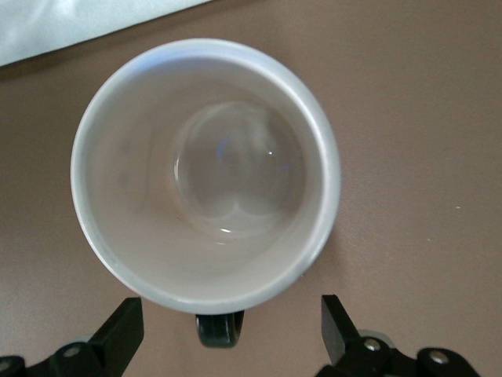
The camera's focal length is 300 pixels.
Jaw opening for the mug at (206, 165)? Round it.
About 10 centimeters.

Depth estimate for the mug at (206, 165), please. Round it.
About 19 centimeters.

